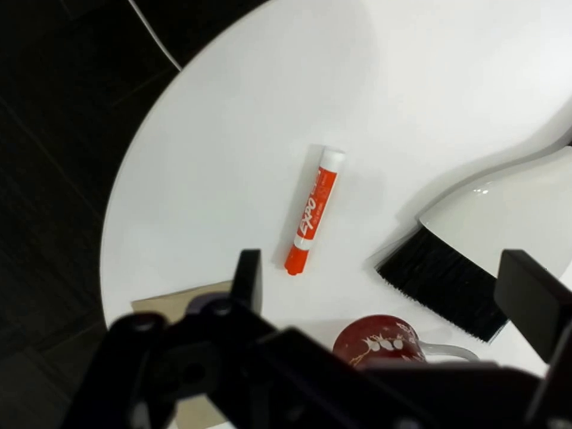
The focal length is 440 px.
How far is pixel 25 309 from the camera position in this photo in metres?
1.207

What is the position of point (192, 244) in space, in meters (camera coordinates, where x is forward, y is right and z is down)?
(0.397, -0.085, 0.027)

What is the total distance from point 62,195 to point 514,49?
1046mm

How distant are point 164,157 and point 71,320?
1050 millimetres

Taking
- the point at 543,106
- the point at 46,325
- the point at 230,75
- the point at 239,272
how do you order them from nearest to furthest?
1. the point at 239,272
2. the point at 230,75
3. the point at 543,106
4. the point at 46,325

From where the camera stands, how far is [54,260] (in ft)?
3.786

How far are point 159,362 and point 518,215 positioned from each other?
0.361 meters

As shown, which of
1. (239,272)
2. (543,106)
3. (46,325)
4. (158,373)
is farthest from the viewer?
(46,325)

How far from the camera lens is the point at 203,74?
0.341 m

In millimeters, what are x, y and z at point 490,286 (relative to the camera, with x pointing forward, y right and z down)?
(402, 190, 67)

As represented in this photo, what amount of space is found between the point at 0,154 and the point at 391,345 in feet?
3.415

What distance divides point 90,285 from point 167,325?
1.196 metres

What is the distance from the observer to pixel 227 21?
3.243 feet

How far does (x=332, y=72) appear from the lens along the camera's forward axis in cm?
34.8

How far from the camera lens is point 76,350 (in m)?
1.264

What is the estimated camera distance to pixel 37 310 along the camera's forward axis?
1.210 m

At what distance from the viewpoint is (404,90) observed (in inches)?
14.04

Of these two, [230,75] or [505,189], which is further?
[505,189]

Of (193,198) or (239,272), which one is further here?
(193,198)

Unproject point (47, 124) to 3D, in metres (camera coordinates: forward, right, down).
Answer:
(1.028, -0.551, -0.209)

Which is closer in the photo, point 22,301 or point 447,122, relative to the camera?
point 447,122

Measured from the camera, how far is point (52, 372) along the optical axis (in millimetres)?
1291

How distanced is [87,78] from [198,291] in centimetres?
78.2
